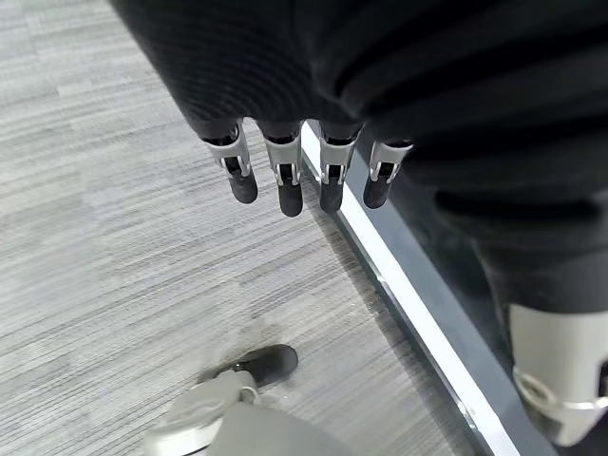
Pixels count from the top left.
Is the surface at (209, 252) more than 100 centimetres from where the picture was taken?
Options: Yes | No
No
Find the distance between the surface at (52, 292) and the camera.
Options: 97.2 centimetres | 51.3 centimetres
51.3 centimetres
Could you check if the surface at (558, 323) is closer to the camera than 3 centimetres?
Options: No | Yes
No
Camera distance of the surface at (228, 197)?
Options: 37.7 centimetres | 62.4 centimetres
62.4 centimetres
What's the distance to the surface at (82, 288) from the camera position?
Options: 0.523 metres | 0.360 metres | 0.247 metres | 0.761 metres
0.523 metres
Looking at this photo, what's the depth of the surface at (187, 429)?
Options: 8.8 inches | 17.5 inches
8.8 inches
